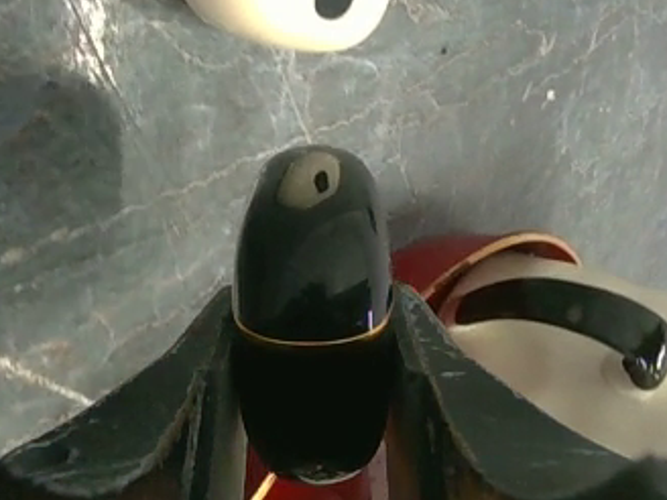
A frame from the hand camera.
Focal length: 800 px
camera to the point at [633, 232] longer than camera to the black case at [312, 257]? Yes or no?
Yes.
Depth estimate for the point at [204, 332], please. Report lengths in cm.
Roughly 12 cm.
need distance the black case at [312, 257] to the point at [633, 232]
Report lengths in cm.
Roughly 40 cm.
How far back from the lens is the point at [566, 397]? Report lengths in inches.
Roughly 9 in.
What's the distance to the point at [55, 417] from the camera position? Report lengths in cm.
Roughly 16 cm.
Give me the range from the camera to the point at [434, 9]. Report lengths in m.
Roughly 0.22 m.
